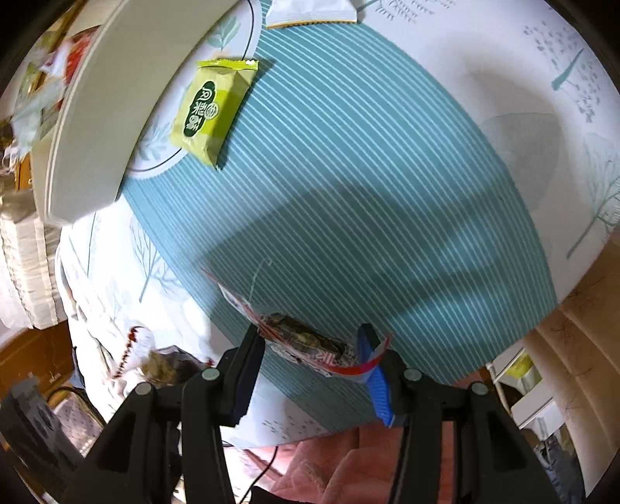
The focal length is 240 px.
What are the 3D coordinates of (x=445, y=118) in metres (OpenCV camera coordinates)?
(0.072, -0.080, 0.096)

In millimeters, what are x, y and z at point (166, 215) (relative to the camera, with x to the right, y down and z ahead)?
(-119, -42, 165)

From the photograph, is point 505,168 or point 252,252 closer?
point 505,168

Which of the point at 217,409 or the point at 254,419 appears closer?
the point at 217,409

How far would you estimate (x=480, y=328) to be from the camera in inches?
5.06

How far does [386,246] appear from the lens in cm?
12.9

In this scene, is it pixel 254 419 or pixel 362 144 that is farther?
pixel 254 419

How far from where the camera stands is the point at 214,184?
0.144 m

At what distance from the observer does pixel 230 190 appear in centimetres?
14.3

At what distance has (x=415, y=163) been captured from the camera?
11.0cm

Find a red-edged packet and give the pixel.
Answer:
(305, 344)

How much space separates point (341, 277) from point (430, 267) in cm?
5.4

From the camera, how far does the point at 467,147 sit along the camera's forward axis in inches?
3.83

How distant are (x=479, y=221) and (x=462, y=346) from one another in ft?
0.282

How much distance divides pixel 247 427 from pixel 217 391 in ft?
0.775

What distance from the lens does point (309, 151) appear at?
0.122m

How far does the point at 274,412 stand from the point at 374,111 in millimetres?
266

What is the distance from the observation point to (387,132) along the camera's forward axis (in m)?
0.108
